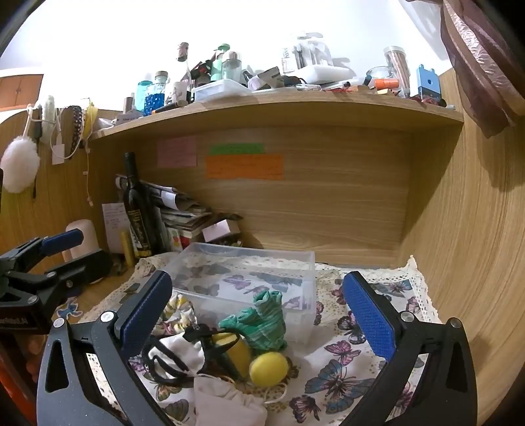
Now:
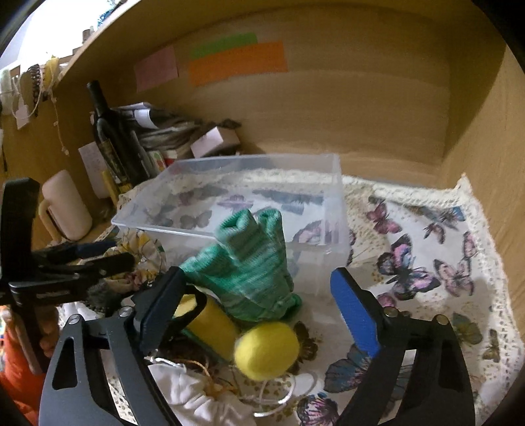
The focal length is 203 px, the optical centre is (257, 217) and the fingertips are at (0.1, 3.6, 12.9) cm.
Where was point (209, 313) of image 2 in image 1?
[239, 344]
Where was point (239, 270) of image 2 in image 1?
[262, 320]
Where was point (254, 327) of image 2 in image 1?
[263, 353]
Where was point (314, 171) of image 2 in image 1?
[296, 260]
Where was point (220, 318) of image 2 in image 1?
[244, 348]
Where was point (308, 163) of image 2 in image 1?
[292, 255]
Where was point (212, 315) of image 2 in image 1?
[240, 345]
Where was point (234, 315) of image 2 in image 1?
[254, 346]
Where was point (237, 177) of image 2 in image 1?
[238, 260]
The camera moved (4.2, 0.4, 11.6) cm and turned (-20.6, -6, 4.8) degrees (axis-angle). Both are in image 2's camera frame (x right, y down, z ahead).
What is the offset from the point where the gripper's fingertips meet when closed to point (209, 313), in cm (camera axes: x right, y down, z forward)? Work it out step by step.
Match in image 1: (239, 344)
Lens distortion: large, but it mostly cancels out here
Corrected for the turn = (239, 344) rotated by (20.6, 6, -4.8) degrees = (268, 258)
Disparity in x = 268 − 209 = 59 px
Pixels from centre = 268 − 257 = 11 px
Depth = (focal length × move right − pixels from centre × move ahead) ÷ disparity = (203 × 4.2 − 11 × 11.6) ÷ 59 = (852.6 − 127.6) ÷ 59 = 725 ÷ 59 = 12.3 cm
Right of the camera ≈ -3.2 cm
Down from the camera ≈ 6.5 cm
Offset = (right, down, depth) − fingertips = (-3.2, 6.5, 12.3) − (0.1, 3.6, 12.9) = (-3.3, 2.9, -0.6) cm
If I closed now, would that point be between the fingertips? no
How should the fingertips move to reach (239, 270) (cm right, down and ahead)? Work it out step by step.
Match in image 1: (262, 320)
Lens distortion: small
Corrected for the turn = (262, 320) rotated by (20.6, 6, -4.8) degrees = (287, 238)
Disparity in x = 287 − 239 = 48 px
Pixels from centre = 287 − 257 = 30 px
Depth = (focal length × move right − pixels from centre × move ahead) ÷ disparity = (203 × 4.2 − 30 × 11.6) ÷ 48 = (852.6 − 348) ÷ 48 = 504.6 ÷ 48 = 10.5 cm
Right of the camera = (x − centre x) × depth ÷ focal length = (239 − 257) × 10.5 ÷ 203 = -0.9 cm
Down from the camera = (y − centre y) × depth ÷ focal length = (270 − 217) × 10.5 ÷ 203 = 2.7 cm
Offset = (right, down, depth) − fingertips = (-0.9, 2.7, 10.5) − (0.1, 3.6, 12.9) = (-1.0, -0.9, -2.4) cm
If I closed now, would that point be between the fingertips? maybe
